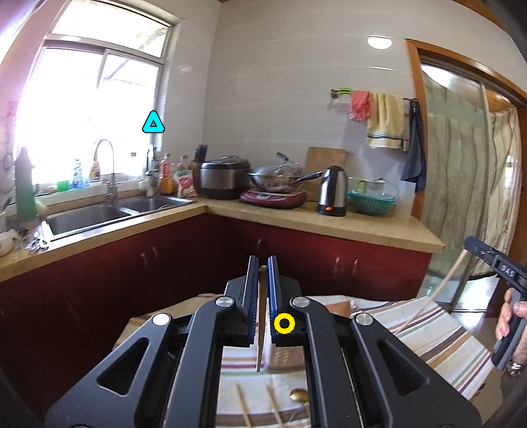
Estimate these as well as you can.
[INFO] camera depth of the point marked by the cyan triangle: 128.7 cm.
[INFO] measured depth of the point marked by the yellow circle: 6.7 cm.
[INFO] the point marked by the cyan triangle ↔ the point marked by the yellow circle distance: 167.2 cm.
